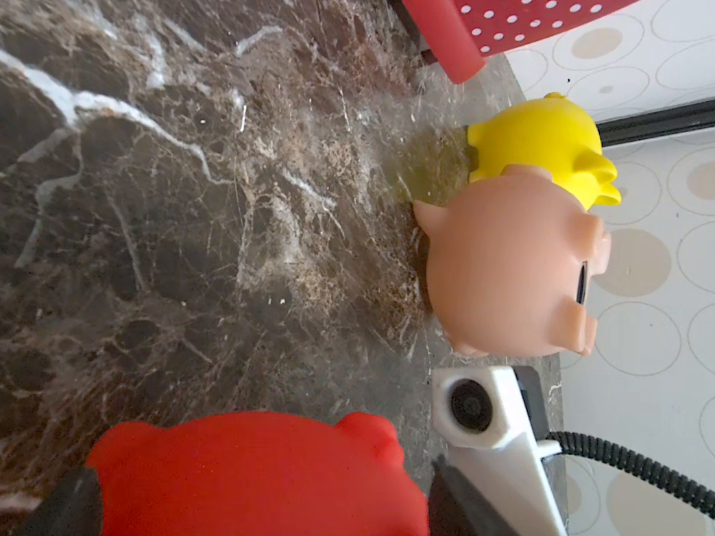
The z-distance from the camera to pixel 585,218 is 300 mm.
The range from the camera to pixel 55,259 is 120 mm.
Straight-line distance, pixel 585,218 to pixel 494,194: 51 mm.
A straight line from pixel 175,179 to pixel 55,259 would be 54 mm long.
Looking through the camera, pixel 175,179 is about 161 mm away.
From the look of it, pixel 481,142 is 473 mm from the camera.
From the viewpoint of this photo, pixel 539,284 is 297 mm away.
The depth at pixel 644,362 is 806 mm.
